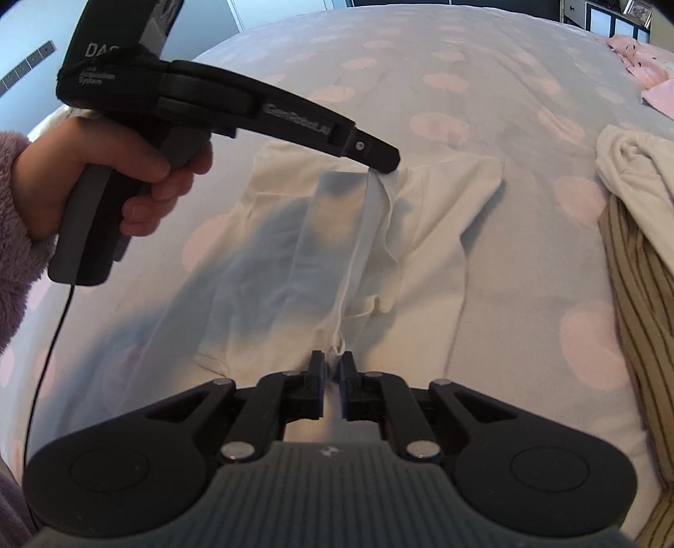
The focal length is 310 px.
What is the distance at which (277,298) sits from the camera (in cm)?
20.2

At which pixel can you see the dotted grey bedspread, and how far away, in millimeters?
[464,84], 370 millimeters

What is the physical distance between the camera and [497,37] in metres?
0.507

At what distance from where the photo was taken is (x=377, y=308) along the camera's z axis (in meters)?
0.189

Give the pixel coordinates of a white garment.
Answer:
[430,219]

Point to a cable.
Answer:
(48, 357)

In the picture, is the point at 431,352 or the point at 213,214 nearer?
the point at 431,352

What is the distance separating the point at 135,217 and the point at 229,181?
0.201 metres

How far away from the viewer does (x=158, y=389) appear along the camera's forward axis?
212 mm

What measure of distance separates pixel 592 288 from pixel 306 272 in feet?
0.696

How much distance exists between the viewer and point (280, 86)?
0.478m

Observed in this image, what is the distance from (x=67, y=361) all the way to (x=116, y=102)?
30.0cm

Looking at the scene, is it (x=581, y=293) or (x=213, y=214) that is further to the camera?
(x=213, y=214)

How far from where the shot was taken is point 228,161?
359 mm

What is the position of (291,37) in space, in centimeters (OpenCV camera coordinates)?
(-12.7, -74.9, 74.1)

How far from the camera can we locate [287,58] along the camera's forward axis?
0.587 metres

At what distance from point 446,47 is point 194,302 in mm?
650

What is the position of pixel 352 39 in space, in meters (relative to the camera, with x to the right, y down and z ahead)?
(0.047, -0.595, 0.600)

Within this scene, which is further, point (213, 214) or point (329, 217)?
point (213, 214)

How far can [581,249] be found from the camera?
196 mm
